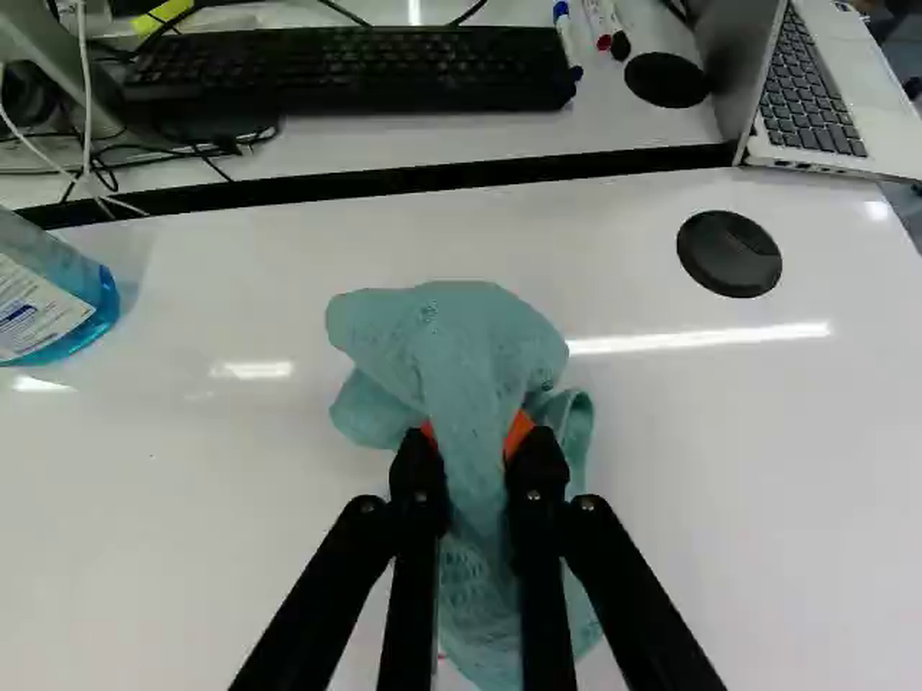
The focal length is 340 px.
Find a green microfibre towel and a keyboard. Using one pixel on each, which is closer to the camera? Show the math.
Green microfibre towel: at (455, 353), depth ≈ 11.9 cm
Keyboard: at (382, 68), depth ≈ 32.1 cm
Depths: 11.9 < 32.1
Closer: green microfibre towel
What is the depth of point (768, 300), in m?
0.283
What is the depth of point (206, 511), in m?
0.229
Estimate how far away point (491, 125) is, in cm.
34.0
